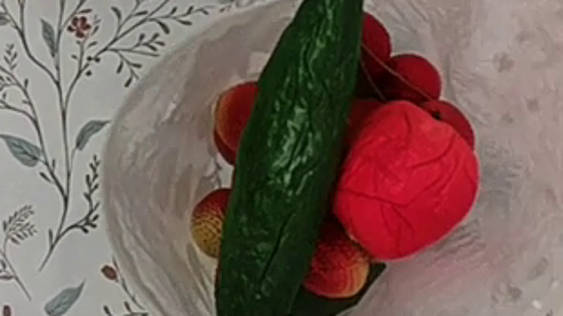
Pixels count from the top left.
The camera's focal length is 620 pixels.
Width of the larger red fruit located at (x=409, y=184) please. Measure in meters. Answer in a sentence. The estimated width of the larger red fruit located at (x=409, y=184) is 0.056 m.
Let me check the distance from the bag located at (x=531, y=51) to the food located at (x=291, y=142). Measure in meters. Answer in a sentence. The food located at (x=291, y=142) lies at a distance from the bag located at (x=531, y=51) of about 0.096 m.
